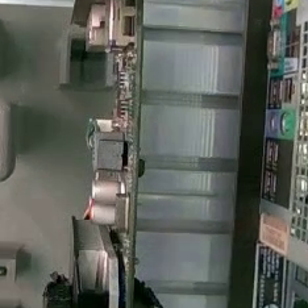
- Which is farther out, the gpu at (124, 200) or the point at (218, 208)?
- The point at (218, 208) is farther.
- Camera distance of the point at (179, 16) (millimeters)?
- 325 mm, roughly.
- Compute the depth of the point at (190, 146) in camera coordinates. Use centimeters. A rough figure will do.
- That's 33 cm.
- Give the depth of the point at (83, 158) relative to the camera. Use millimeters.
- I'd say 315 mm.
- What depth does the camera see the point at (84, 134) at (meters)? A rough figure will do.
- It's about 0.31 m away.
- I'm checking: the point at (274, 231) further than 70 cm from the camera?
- No
